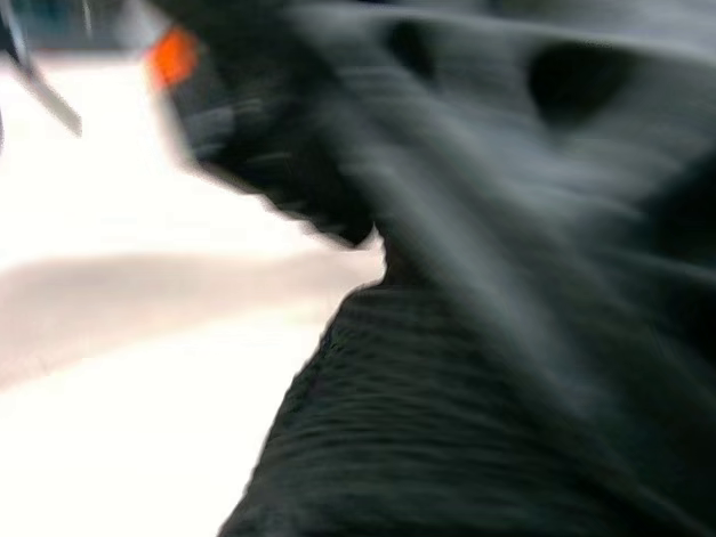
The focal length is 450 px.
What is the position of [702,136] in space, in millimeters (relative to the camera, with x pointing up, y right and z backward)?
(18, 48, -62)

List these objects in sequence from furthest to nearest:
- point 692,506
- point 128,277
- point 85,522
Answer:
point 128,277
point 85,522
point 692,506

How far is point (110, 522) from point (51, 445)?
3.9 centimetres

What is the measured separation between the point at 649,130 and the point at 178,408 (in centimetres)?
16.7

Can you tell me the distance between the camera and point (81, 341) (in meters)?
0.189

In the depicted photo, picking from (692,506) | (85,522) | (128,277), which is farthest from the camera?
(128,277)

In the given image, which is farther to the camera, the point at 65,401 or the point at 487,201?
the point at 65,401

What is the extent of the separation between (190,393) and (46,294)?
96 mm

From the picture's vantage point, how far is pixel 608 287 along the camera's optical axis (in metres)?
0.056

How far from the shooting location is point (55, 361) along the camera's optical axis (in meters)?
0.179

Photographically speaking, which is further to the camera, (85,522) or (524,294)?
(85,522)

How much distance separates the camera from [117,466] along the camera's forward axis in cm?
14.9

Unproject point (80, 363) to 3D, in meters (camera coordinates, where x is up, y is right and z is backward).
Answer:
(-0.039, -0.113, -0.180)

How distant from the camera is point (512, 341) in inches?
2.22

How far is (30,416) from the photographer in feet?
0.525

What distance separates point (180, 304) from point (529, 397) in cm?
18.6

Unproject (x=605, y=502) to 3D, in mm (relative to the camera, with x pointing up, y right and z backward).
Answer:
(-27, 29, -52)

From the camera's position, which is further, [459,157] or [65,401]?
[65,401]

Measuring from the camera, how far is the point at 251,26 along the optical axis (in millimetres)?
47

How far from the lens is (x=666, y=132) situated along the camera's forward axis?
0.064 m

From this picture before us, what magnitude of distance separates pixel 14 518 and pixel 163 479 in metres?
0.043

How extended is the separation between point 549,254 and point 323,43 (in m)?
0.038

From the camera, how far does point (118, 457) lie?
151mm
